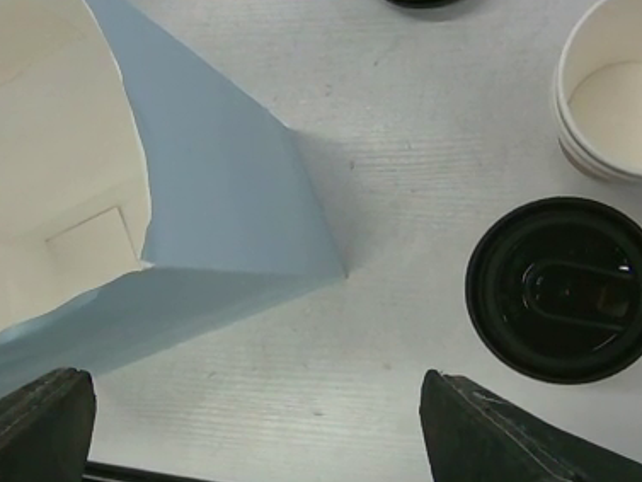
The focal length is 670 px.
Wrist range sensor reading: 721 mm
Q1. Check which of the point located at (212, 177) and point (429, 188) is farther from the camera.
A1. Point (429, 188)

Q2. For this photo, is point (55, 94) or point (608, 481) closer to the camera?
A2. Point (608, 481)

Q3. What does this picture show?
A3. It shows a robot gripper's close view of a light tabletop holding a blue-grey open container, a white paper cup and a round black lid-like object.

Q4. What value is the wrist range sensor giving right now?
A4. 721 mm

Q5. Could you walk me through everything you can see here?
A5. A pale, scuffed tabletop is seen from above, with a blue-grey open container that is cream inside on the left. On the right are a round, glossy black lid-like object and a white paper cup, and part of another dark object shows at the top edge. Dark gripper fingers poke in at the lower left and lower right.

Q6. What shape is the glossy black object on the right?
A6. It is round, with a raised rim.

